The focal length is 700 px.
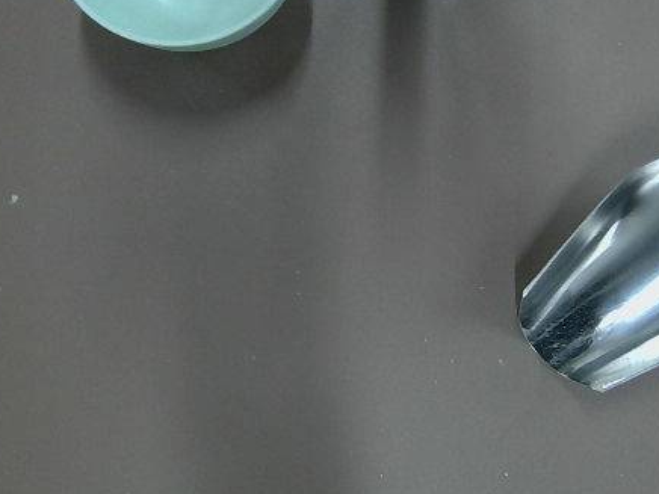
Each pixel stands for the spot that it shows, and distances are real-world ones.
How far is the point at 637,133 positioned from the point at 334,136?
17.7 centimetres

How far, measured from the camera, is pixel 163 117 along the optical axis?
41.7 cm

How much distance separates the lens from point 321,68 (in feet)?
1.34

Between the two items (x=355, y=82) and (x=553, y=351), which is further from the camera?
(x=355, y=82)

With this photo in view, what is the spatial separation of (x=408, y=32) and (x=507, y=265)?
0.15m

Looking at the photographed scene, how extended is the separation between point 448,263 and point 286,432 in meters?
0.13

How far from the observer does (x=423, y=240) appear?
1.316 ft

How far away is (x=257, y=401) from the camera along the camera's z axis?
0.41m

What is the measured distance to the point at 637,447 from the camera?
38.8 cm

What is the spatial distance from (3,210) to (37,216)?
20mm

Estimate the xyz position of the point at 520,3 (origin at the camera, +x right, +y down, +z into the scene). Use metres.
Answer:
(0.113, -0.144, 0.401)

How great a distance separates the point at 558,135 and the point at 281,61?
168 millimetres

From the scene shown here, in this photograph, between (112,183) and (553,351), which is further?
(112,183)

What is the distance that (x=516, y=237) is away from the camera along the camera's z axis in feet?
1.30

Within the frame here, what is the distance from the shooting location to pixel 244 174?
0.41 meters

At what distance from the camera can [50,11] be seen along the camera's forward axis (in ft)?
1.39

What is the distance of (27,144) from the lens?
42.3cm

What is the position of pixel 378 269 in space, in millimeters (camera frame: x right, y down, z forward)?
(28, 13, 403)

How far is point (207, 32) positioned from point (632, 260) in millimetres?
268

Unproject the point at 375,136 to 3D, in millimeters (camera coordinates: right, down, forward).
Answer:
(27, -65, 406)

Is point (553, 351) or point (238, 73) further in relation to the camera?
point (238, 73)
